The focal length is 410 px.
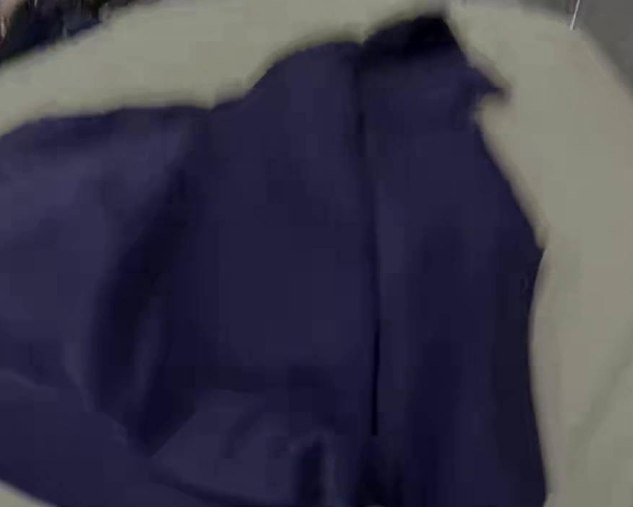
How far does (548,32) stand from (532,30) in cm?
3.0

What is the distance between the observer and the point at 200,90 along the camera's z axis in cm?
38.3

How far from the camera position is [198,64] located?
439 millimetres

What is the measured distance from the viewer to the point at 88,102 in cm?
42.3

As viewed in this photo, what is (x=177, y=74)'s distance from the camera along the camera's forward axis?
427 millimetres

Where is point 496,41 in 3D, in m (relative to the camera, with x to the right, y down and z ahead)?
(0.209, -0.282, 0.457)

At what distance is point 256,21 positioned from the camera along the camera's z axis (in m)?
0.533

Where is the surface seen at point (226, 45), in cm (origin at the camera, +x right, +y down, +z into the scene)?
(-11.4, -25.8, 47.1)

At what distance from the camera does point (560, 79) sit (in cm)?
38.7

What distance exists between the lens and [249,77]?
39.1cm

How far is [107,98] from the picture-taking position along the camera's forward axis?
1.374 ft

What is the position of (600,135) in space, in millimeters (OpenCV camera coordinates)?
(246, -124, 311)

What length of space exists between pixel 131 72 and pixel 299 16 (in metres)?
0.232

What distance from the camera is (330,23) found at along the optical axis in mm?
499
